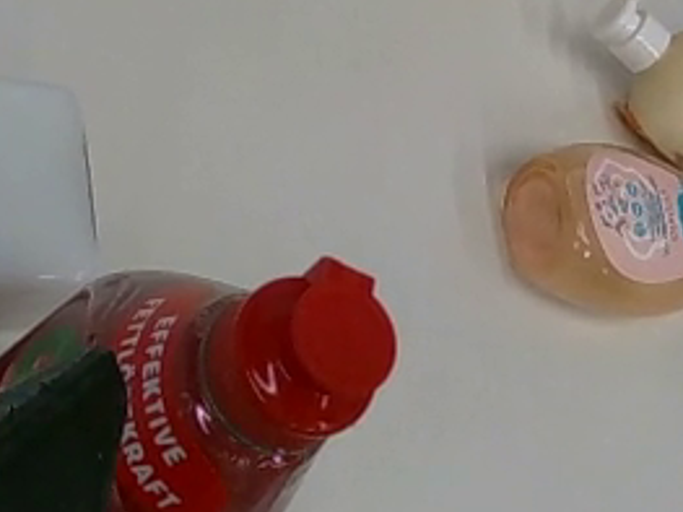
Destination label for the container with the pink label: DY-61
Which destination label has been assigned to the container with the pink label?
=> The assigned destination label is DY-61.
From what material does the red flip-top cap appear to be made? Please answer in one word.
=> Plastic
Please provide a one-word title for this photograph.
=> Bottles
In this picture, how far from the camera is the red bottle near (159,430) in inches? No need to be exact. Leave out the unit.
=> 7
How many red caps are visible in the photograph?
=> There is one red cap visible.
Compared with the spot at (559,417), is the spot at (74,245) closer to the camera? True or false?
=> true
